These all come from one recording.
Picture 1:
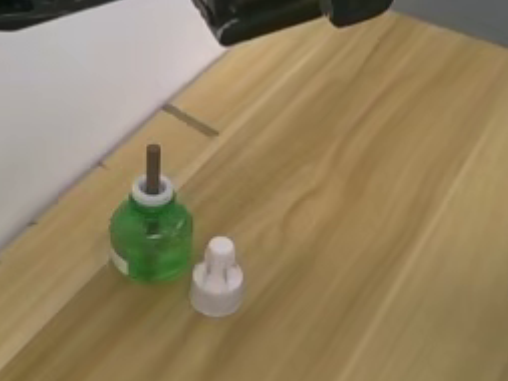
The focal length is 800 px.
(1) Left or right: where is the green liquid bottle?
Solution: left
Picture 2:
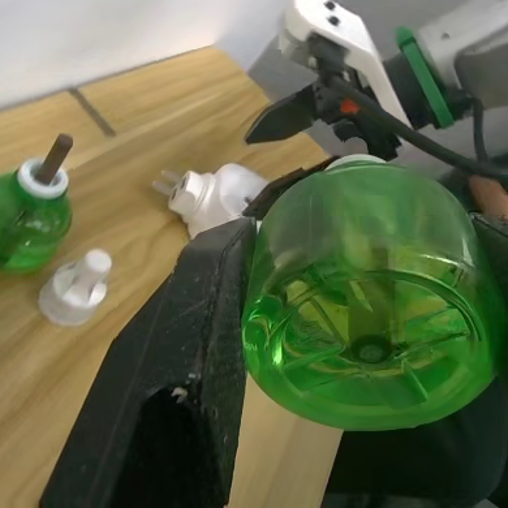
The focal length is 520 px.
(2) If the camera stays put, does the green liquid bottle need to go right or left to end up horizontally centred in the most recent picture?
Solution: left
